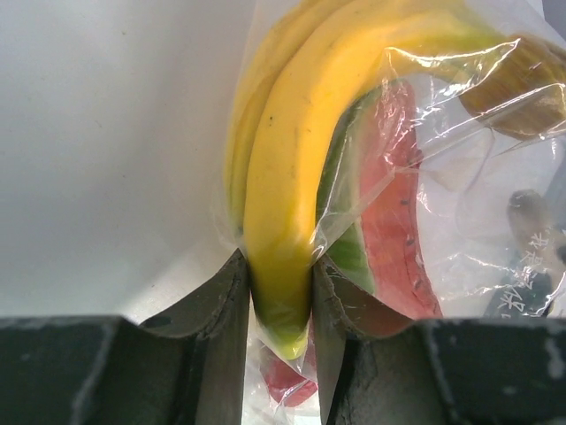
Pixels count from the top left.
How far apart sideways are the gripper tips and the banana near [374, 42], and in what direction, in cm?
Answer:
right: 3.6
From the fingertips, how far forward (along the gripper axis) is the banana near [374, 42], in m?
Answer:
0.051
